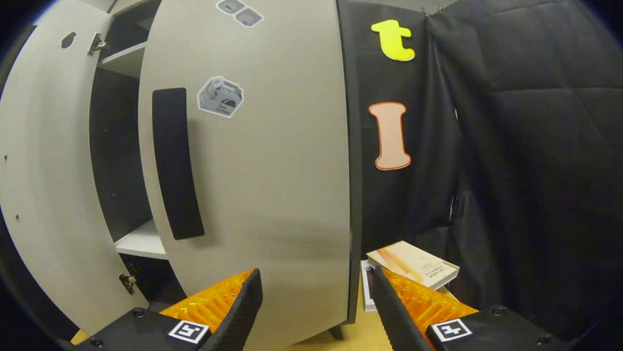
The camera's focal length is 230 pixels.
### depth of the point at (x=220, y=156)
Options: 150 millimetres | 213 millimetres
213 millimetres

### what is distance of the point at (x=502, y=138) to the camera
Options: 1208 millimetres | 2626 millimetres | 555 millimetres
555 millimetres

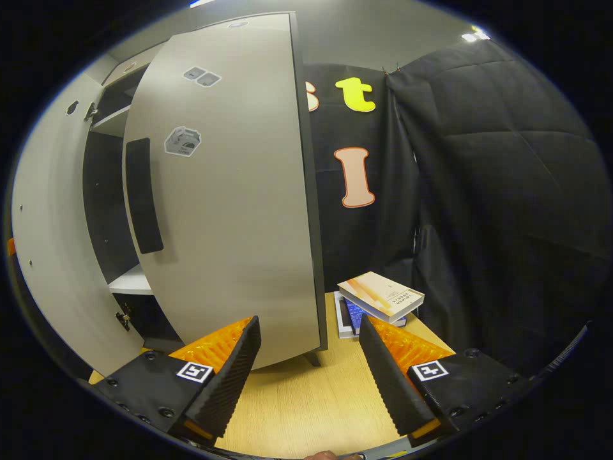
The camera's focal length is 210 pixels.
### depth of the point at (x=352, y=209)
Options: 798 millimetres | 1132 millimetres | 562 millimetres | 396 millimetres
798 millimetres

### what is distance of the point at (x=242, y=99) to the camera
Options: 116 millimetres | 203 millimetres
203 millimetres

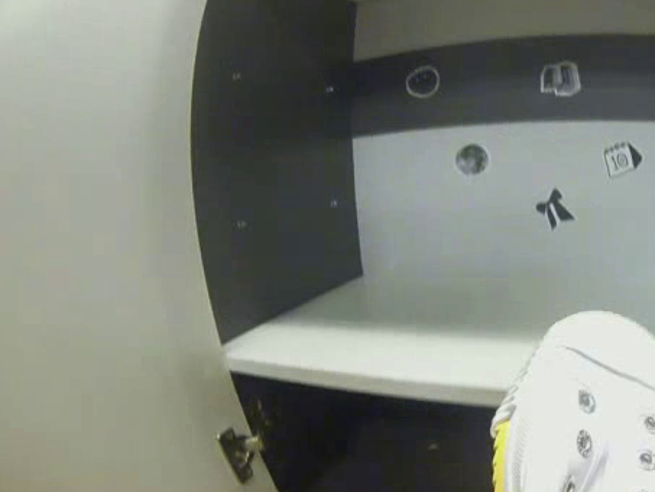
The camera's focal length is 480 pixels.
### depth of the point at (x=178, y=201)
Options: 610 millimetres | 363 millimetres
363 millimetres

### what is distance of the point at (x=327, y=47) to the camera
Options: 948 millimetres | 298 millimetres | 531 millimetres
531 millimetres

